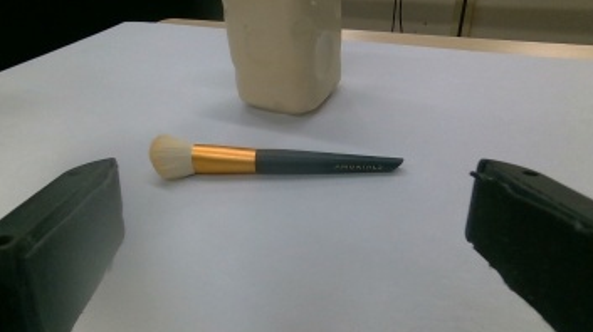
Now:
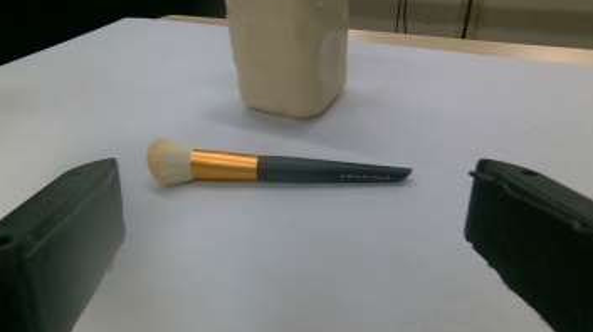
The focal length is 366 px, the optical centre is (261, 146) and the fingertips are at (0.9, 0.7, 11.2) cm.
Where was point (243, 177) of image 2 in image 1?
[242, 170]
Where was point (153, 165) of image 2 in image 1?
[156, 159]
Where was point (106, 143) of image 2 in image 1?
[109, 141]
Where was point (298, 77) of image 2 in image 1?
[293, 75]
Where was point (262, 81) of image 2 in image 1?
[260, 79]
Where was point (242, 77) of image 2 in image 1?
[240, 76]
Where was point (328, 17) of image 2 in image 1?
[321, 16]
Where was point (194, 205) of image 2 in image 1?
[195, 198]
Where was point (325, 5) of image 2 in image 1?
[318, 5]
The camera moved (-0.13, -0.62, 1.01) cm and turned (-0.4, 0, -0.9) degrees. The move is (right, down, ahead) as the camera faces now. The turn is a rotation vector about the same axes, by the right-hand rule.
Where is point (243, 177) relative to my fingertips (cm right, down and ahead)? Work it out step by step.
In image 1: (242, 170)
Lens distortion: small
Without the rotation = (242, 170) rotated by (0.4, 0, 0.9) degrees = (242, 167)
Shift in y = 167 − 177 = -10 px
Pixels from centre = 167 − 146 = 21 px
Depth = (focal length × move down − pixels from centre × move ahead) / shift = (366 × (-0.62) − 21 × 1.01) / (-10) = (-226.92 − 21.21) / (-10) = -248.13 / (-10) = 24.8 cm
Right of the camera = (x − centre x) × depth / focal length = (243 − 261) × 24.8 / 366 = -1.2 cm
Down from the camera = (y − centre y) × depth / focal length = (177 − 146) × 24.8 / 366 = 2.1 cm
Offset = (right, down, depth) − fingertips = (-1.2, 2.1, 24.8) − (0.9, 0.7, 11.2) = (-2.1, 1.4, 13.6) cm
Between the fingers? no
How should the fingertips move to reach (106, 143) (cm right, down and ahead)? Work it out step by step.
In image 1: (109, 141)
Lens distortion: small
Without the rotation = (109, 141) rotated by (0.4, 0, 0.9) degrees = (109, 136)
Shift in y = 136 − 143 = -7 px, too small to triangulate
Depth by eye ≈ 31.5 cm
Right of the camera = (x − centre x) × depth / focal length = (106 − 261) × 31.5 / 366 = -13.3 cm
Down from the camera = (y − centre y) × depth / focal length = (143 − 146) × 31.5 / 366 = -0.3 cm
Offset = (right, down, depth) − fingertips = (-13.3, -0.3, 31.5) − (0.9, 0.7, 11.2) = (-14.2, -1.0, 20.3) cm
Between the fingers? no
